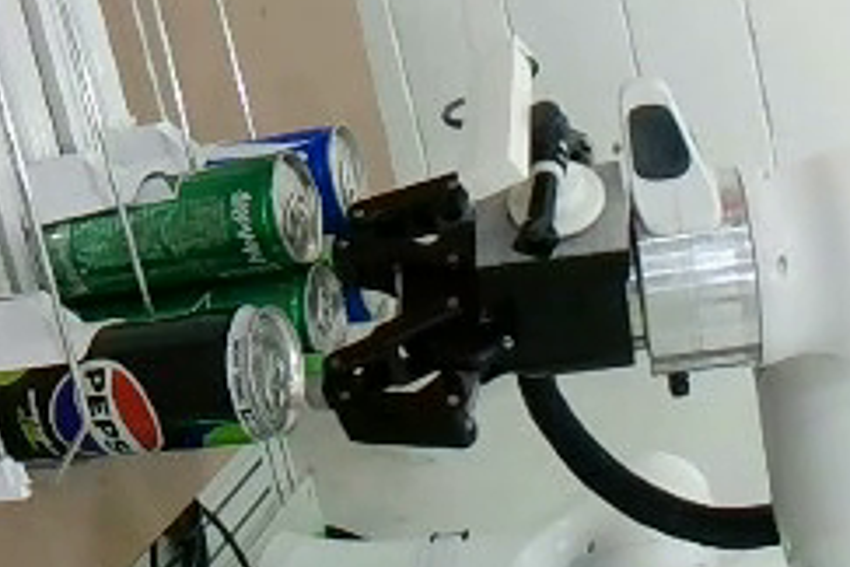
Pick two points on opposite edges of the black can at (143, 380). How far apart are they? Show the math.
Physical size ≈ 5.0 cm
Edges: (137, 324), (151, 450)
Size in the image = √((151 - 137)² + (450 - 324)²) = 127 px
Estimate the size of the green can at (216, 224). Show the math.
Physical size ≈ 12.9 cm
Edges: (51, 258), (319, 204)
Size in the image = √((319 - 51)² + (258 - 204)²) = 273 px
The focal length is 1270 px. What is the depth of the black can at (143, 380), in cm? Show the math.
Depth = focal length × physical size / size in the image = 1270 × 5.0 / 127 = 50.0 cm
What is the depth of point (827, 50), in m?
1.83
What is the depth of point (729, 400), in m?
2.06
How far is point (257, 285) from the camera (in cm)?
56.1
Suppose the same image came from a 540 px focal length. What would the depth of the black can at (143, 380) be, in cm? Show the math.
Depth = focal length × physical size / size in the image = 540 × 5.0 / 127 = 21.3 cm
